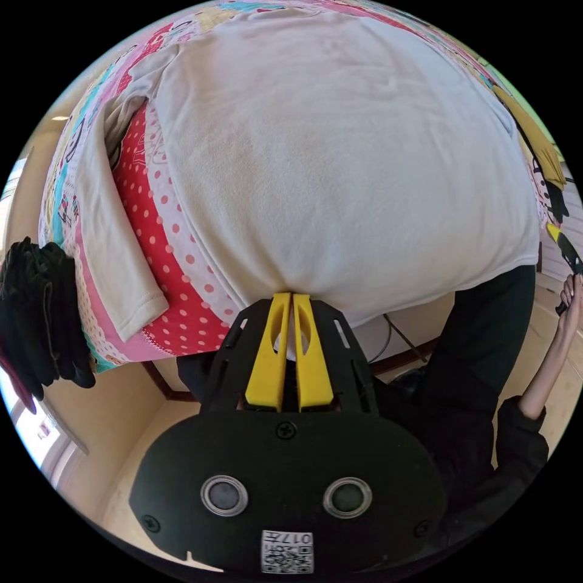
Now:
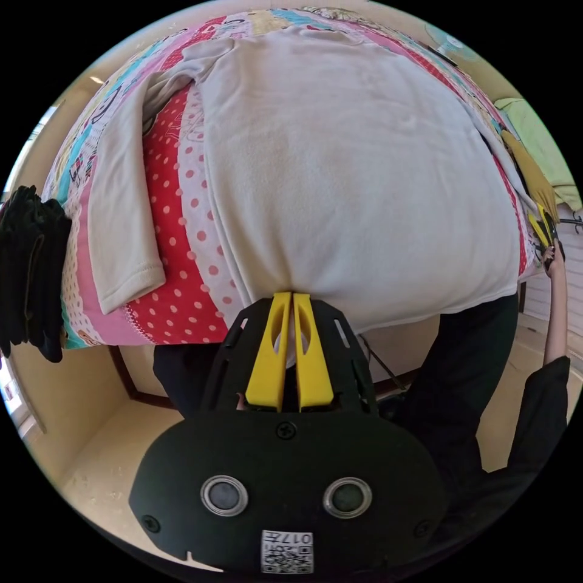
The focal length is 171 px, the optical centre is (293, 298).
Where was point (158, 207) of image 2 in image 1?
[144, 239]
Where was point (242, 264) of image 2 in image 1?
[233, 280]
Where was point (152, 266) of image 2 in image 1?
[153, 297]
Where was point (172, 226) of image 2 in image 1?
[162, 255]
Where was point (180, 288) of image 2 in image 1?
[184, 308]
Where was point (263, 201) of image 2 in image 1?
[237, 214]
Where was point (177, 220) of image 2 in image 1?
[165, 248]
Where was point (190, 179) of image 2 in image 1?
[166, 204]
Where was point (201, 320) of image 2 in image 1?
[210, 332]
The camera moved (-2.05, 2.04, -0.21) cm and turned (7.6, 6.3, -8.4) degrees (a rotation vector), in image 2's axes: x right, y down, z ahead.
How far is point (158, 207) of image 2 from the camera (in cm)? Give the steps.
Same point in image 1: (144, 239)
Lens distortion: too large to triangulate
Depth ≈ 11.0 cm
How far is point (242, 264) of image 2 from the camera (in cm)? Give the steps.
Same point in image 1: (233, 280)
Lens distortion: small
With the camera's turn undone = (233, 280) rotated by (-7.6, -6.3, 8.4) degrees = (213, 292)
Parallax in x = 213 − 242 = -29 px
Pixels from centre = 213 − 293 = -80 px
Depth = (focal length × move right − pixels from centre × move ahead) ÷ parallax = (171 × (-2.05) − (-80) × (-0.21)) ÷ (-29) = (-350.55 − 16.8) ÷ (-29) = -367.35 ÷ (-29) = 12.7 cm
